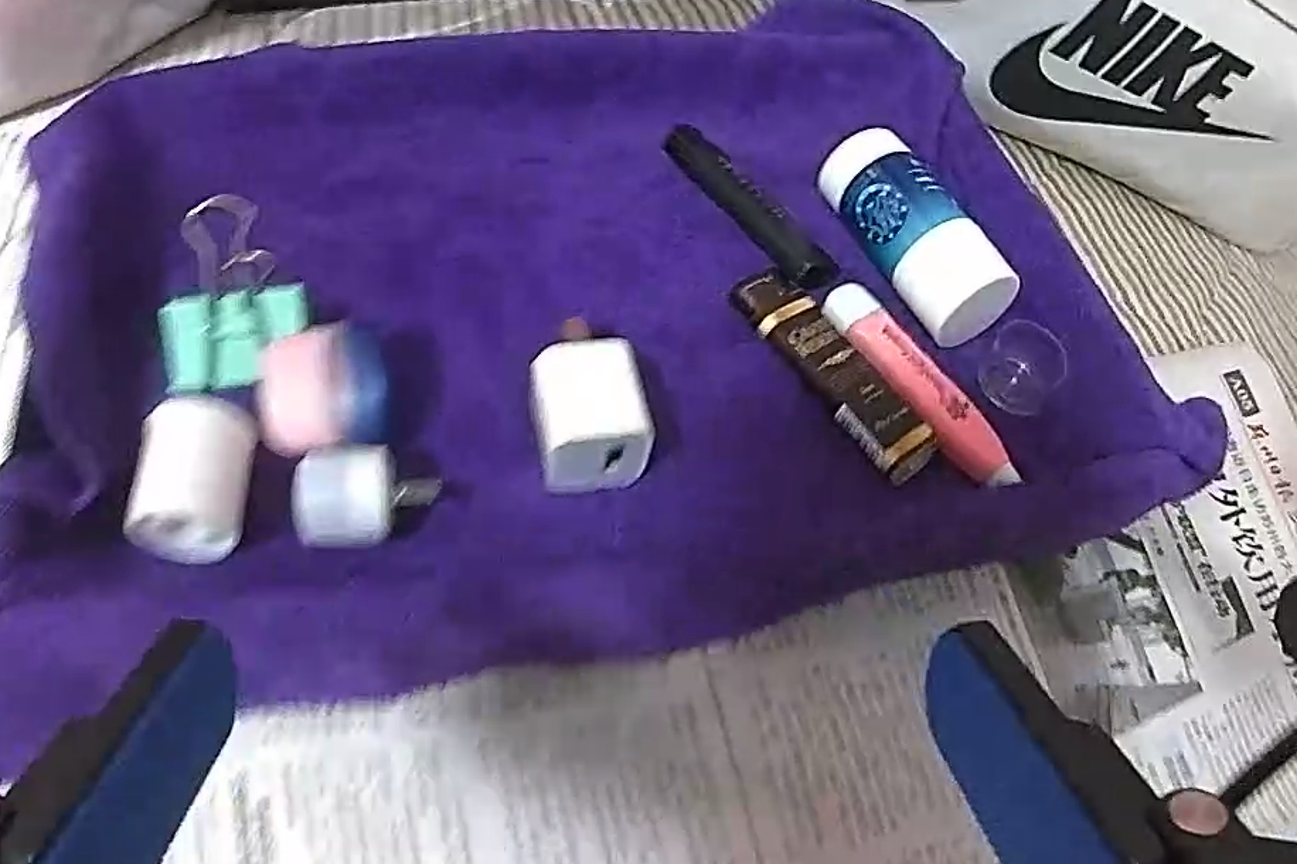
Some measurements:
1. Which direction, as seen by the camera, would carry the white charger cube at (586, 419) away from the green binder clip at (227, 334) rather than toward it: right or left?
right
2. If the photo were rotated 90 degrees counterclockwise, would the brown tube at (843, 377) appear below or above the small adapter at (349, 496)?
above
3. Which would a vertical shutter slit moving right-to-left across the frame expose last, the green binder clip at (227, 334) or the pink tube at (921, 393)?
the green binder clip
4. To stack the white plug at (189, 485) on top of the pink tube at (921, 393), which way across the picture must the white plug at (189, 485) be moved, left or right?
right
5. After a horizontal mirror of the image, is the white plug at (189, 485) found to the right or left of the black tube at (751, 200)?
right
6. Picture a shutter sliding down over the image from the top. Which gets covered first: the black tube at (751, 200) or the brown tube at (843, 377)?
the black tube
